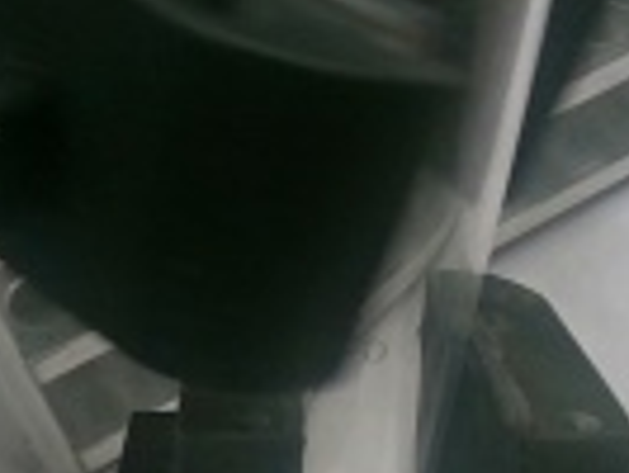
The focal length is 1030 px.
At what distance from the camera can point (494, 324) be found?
95 mm

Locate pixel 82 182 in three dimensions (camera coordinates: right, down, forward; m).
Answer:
(-0.015, -0.003, 0.065)

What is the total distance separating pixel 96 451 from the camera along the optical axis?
21.5 cm

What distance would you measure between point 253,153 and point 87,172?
12mm

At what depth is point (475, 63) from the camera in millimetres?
65

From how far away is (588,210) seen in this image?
0.863 feet

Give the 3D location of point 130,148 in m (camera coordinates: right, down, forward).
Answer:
(-0.011, -0.005, 0.062)

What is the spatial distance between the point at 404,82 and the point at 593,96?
7.99 inches

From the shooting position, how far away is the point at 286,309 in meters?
0.066

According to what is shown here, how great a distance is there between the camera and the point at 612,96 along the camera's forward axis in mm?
254

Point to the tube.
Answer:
(418,205)

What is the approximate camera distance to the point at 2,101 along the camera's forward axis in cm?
6.4

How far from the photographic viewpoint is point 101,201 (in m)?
0.065
